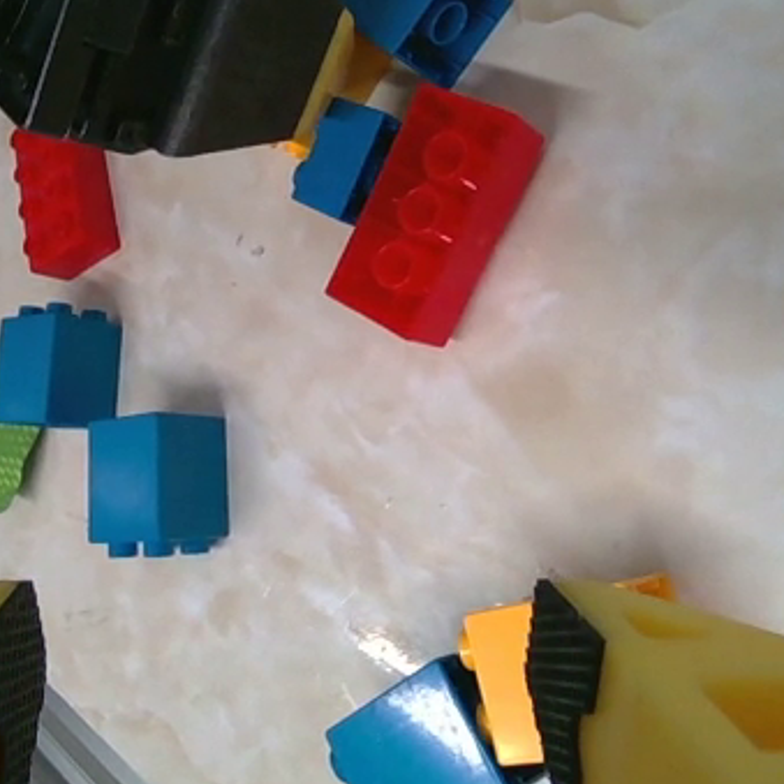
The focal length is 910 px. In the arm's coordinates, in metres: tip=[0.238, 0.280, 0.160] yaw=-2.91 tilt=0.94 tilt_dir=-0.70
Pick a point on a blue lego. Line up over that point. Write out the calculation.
Blue lego: at (408, 757)
Where the gripper would land: (699, 565)
Error right in the picture: about -0.059 m
Error up in the picture: about -0.043 m
Picture right, in the arm's axes = (cos(yaw), sin(yaw)) = (cos(-2.91), sin(-2.91)) = (-0.973, -0.230)
Picture up, in the arm's axes = (-sin(yaw), cos(yaw)) = (0.230, -0.973)
Move = error right * picture right + error up * picture up = -0.059 * (-0.973, -0.230) + (-0.043) * (0.230, -0.973) = (0.048, 0.055) m
Target = tip + move = (0.238, 0.280) + (0.048, 0.055) = (0.286, 0.335) m
Distance to move = sqrt(0.048^2 + 0.055^2) = 0.073 m
Lined up to begin with (within 0.02 m)? 0.073 >= 0.02, so no
